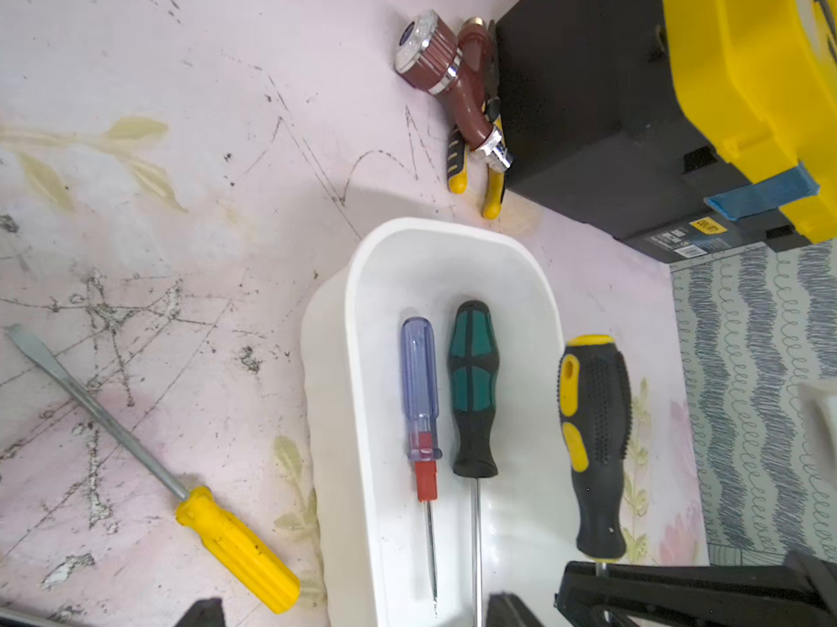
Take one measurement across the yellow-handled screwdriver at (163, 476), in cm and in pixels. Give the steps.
Actual span ≈ 16.1 cm
Opposite edges: (9, 327), (294, 603)
Apparent span = √((294 - 9)² + (603 - 327)²) = 397 px
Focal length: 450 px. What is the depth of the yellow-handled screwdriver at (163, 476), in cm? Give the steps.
Depth = focal length × actual span / apparent span = 450 × 16.1 / 397 = 18.2 cm
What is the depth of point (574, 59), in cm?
31.4
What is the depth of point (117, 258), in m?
0.198
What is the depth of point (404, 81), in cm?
32.1
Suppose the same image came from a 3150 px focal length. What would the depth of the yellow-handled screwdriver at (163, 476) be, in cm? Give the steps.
Depth = focal length × actual span / apparent span = 3150 × 16.1 / 397 = 127.7 cm
